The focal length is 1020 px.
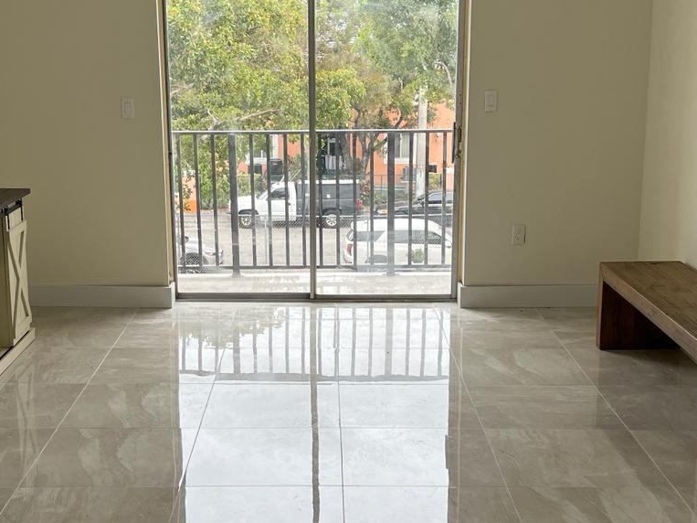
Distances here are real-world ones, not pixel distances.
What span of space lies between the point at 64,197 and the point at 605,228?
3104 mm

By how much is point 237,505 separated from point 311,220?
9.52ft

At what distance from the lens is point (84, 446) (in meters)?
3.87

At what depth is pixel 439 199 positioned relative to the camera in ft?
19.9

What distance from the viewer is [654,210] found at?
5626 mm

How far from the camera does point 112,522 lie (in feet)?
10.7

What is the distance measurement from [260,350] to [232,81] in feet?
5.46

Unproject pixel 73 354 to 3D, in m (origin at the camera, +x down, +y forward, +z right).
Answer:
(0.47, 5.03, -1.38)

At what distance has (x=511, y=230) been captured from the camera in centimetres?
588

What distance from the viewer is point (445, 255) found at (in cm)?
626

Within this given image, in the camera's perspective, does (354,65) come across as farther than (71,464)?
Yes

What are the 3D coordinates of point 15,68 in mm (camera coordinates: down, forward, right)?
(-1083, 5622, -1871)

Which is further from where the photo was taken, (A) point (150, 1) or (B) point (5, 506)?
(A) point (150, 1)

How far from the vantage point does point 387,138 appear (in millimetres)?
5941

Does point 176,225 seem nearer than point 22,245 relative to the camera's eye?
No

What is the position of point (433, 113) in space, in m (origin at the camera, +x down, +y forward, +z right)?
(-0.85, 5.89, 0.48)

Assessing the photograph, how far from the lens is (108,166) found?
5.75 metres

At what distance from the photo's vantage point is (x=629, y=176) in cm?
582

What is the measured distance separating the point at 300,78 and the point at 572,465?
2939 millimetres

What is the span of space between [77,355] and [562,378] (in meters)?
2.35

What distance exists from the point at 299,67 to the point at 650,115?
77.2 inches

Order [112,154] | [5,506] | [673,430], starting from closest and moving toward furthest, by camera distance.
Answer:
[5,506] < [673,430] < [112,154]

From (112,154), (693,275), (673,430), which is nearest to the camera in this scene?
(673,430)
